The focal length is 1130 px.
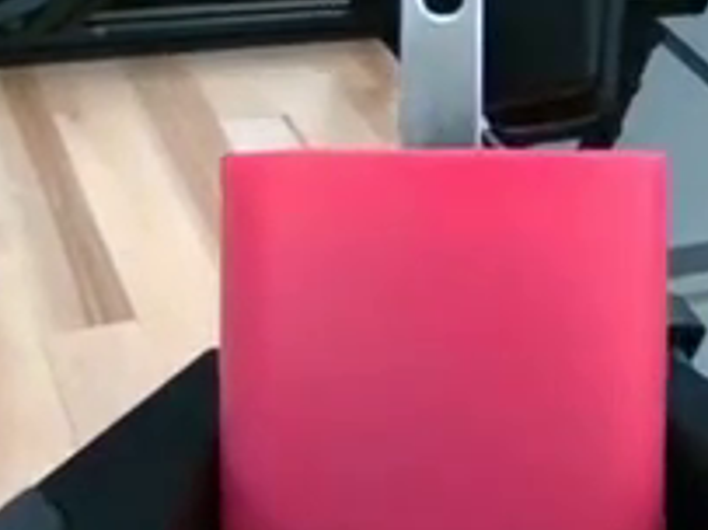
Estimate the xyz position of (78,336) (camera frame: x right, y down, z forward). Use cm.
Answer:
(-12.5, 3.2, 51.4)

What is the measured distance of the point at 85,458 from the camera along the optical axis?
8.2 centimetres

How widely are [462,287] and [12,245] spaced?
19.77 inches

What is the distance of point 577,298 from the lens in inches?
3.20

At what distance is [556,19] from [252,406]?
0.147 feet

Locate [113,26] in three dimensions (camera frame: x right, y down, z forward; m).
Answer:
(-0.152, -0.151, 0.706)

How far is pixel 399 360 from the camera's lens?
0.269ft

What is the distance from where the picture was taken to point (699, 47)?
273.5 centimetres

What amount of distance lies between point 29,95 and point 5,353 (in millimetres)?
214

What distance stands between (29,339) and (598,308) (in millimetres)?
456

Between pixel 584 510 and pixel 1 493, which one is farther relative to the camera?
pixel 1 493

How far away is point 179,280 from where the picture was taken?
556 mm

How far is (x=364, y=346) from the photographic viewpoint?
82 mm

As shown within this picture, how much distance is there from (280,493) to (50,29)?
0.649 metres

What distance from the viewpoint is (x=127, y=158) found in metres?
0.626

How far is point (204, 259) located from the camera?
571 mm

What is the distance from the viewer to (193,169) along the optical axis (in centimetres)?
62.9

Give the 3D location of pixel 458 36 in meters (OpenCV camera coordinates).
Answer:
(0.009, -0.019, 0.095)
